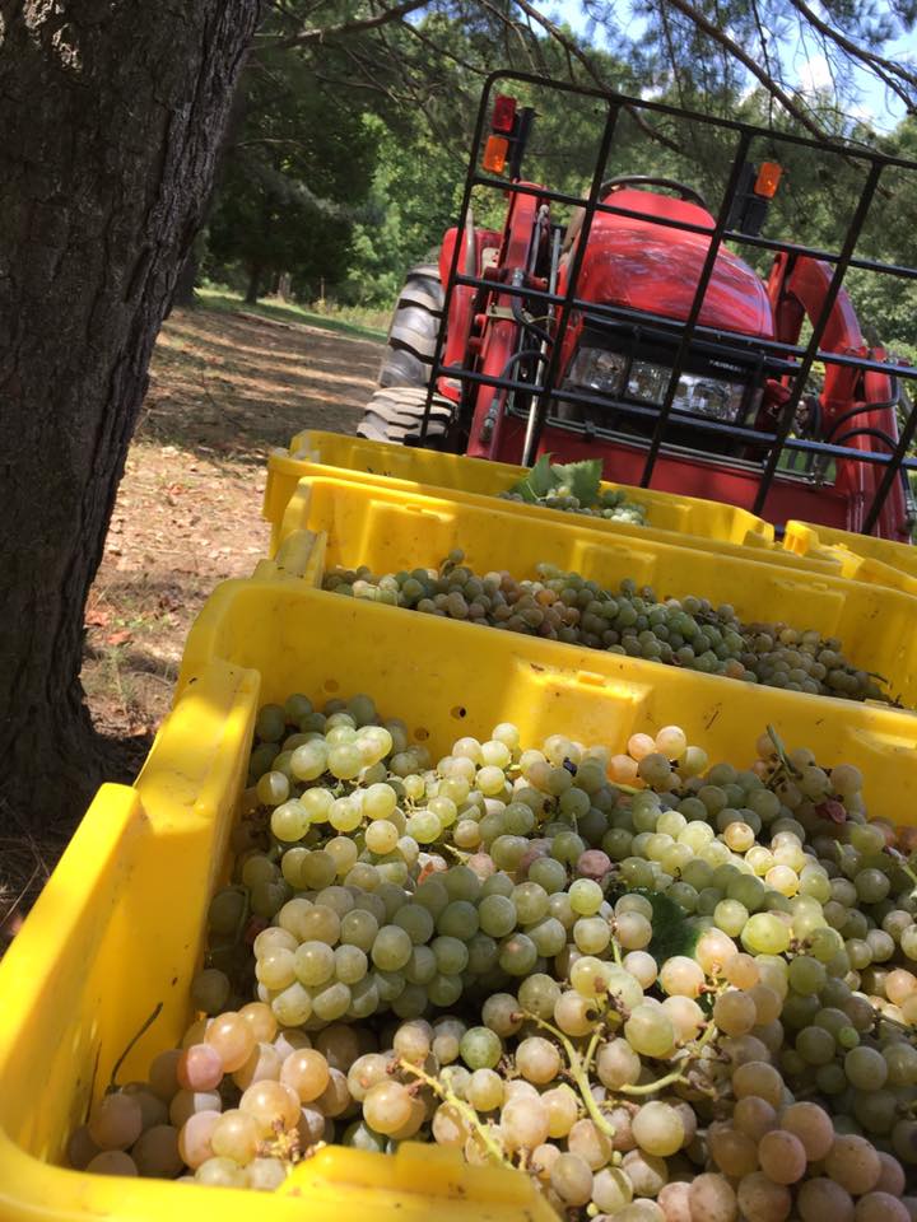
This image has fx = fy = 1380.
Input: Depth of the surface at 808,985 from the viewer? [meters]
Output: 2.24 metres
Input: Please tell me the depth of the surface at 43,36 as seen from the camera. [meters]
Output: 2.73 metres
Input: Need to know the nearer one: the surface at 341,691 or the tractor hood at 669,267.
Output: the surface at 341,691
